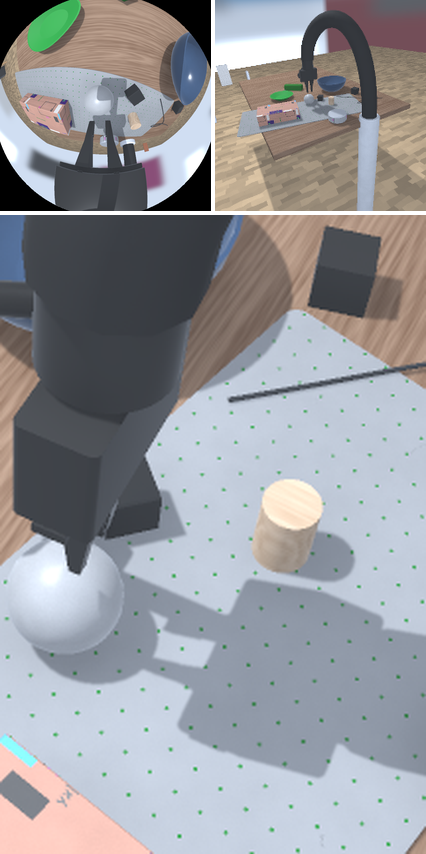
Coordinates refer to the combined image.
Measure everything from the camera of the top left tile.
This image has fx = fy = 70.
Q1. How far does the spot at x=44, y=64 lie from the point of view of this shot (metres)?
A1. 0.097 metres.

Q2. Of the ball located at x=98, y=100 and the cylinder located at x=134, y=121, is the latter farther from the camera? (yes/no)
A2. Yes.

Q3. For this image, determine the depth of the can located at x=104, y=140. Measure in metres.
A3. 0.257 metres.

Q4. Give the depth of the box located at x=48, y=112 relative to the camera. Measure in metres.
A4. 0.121 metres.

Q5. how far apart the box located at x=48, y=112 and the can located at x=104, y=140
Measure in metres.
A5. 0.225 metres.

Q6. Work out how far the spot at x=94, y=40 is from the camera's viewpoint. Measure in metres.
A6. 0.083 metres.

